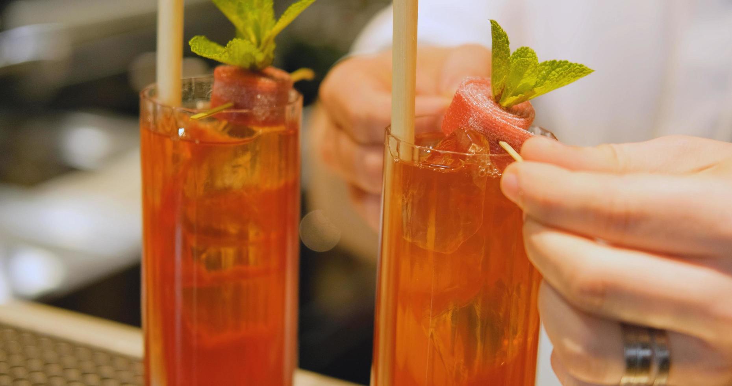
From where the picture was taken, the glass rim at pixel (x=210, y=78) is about 17.7 inches away.
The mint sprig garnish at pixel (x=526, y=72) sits 14.7 inches from the camera.
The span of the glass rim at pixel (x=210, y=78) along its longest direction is 2.6 inches.
